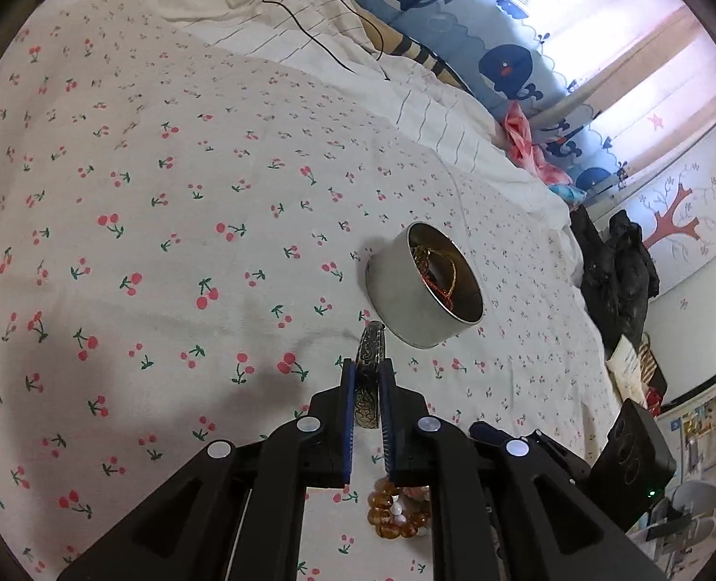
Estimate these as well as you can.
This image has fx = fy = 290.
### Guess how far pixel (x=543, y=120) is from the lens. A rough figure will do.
Around 81 centimeters.

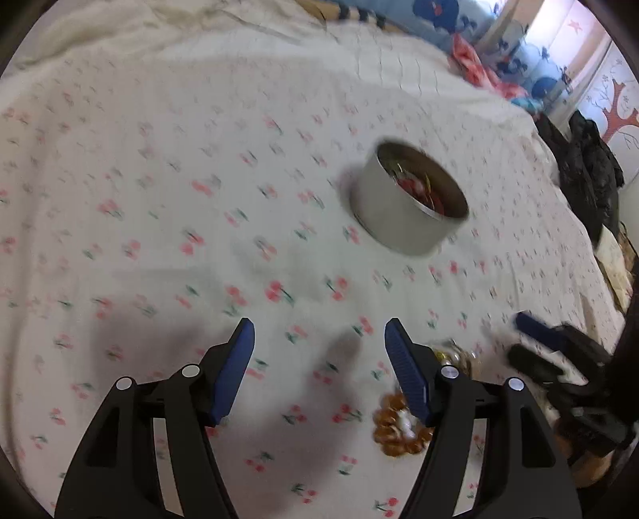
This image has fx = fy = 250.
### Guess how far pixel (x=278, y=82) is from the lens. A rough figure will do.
Around 27 centimeters.

